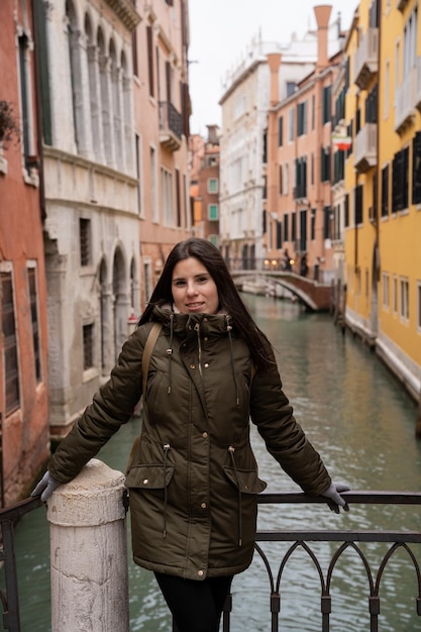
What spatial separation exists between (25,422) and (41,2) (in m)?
5.04

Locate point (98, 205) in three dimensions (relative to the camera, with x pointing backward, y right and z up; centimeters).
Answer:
(-1174, -165, 162)

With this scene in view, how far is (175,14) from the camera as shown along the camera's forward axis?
70.1 ft

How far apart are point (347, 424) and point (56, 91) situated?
6.32 metres

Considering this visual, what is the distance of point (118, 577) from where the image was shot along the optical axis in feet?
8.60

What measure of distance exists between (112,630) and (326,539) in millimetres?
779

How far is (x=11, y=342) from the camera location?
7602 millimetres

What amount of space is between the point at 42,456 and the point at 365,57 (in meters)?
13.3

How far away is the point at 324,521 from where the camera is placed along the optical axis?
768cm

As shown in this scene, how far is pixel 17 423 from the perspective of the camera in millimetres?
7453

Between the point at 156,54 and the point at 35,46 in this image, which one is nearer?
the point at 35,46

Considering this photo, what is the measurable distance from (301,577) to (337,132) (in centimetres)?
2365

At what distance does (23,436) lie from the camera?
303 inches

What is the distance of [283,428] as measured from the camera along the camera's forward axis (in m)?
2.44

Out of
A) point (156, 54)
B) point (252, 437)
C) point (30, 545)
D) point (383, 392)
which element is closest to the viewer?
point (30, 545)

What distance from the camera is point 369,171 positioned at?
67.4ft

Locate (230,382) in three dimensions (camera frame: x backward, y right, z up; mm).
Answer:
(-2318, 59, -192)

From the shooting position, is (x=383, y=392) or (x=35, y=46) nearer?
(x=35, y=46)

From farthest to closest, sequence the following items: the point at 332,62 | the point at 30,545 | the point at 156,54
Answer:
the point at 332,62
the point at 156,54
the point at 30,545

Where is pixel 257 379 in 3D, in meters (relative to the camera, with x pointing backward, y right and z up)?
(-2.40, 0.14, -0.19)

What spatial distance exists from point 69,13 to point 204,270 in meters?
9.52

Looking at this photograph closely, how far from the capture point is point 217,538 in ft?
7.63

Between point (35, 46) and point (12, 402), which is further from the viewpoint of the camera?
point (35, 46)
